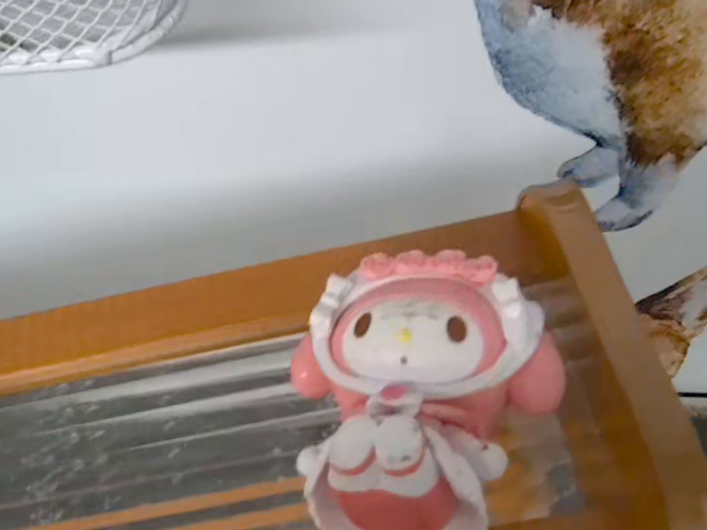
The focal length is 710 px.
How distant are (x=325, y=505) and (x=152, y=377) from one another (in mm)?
73

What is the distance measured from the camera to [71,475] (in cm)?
17.6

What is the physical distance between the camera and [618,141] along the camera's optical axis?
1.265 feet

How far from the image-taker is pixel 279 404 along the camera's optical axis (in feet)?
0.607

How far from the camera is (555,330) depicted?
0.582 feet

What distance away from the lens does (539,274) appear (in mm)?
193

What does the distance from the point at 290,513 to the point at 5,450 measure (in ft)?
0.271

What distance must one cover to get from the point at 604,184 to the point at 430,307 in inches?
11.01

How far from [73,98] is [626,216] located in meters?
0.308

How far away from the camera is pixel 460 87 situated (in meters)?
0.371

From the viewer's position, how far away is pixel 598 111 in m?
0.375

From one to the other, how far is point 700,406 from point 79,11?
17.83 inches

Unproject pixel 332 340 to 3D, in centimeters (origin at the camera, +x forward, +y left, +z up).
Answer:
(15.9, 0.5, -1.7)

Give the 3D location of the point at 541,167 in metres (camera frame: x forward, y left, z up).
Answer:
(0.400, -0.097, 0.043)

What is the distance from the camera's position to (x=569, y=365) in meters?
0.173

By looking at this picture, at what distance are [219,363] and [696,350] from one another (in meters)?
0.399

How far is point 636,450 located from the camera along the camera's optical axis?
0.491 ft

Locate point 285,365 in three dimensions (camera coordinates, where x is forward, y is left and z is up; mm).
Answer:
(193, 19, -27)
